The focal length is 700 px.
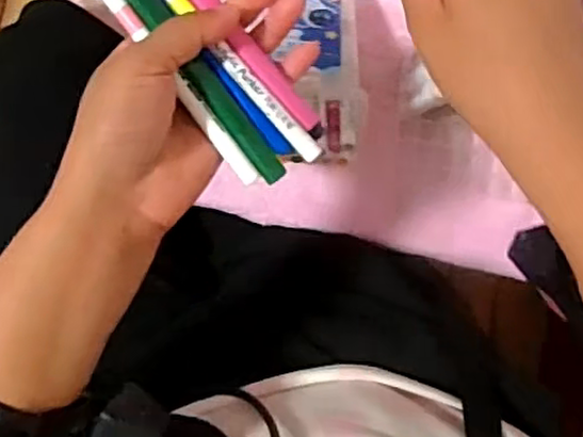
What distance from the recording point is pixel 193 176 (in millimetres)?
348

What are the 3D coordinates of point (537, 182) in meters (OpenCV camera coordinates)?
(0.099, -0.015, 0.283)

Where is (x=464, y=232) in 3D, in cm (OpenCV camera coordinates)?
(13.5, 0.9, 55.8)

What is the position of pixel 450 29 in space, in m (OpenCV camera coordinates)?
(0.065, -0.078, 0.280)

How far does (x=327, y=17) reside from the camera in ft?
1.64

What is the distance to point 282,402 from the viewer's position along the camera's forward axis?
434 mm

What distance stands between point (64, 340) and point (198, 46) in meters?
0.15

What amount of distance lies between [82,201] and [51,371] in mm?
77

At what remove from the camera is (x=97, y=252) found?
32.2 centimetres

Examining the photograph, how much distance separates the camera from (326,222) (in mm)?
581

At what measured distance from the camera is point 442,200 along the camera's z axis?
57.0cm

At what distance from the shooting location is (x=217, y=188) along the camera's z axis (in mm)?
584

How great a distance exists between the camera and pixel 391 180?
0.58 m

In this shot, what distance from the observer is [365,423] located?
410 mm
